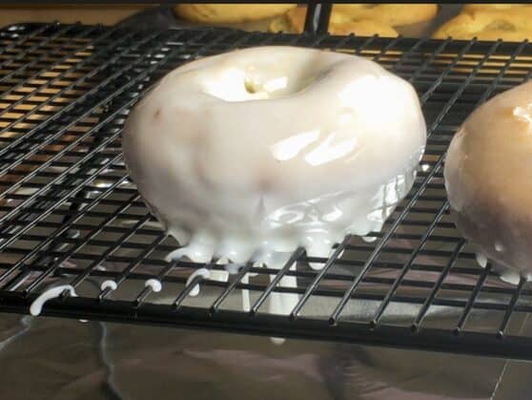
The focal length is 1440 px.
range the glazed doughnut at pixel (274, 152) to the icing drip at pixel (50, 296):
72 mm.
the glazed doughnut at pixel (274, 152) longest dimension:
84 mm.
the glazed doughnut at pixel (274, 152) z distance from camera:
392 mm.
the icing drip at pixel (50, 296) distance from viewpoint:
364 mm.
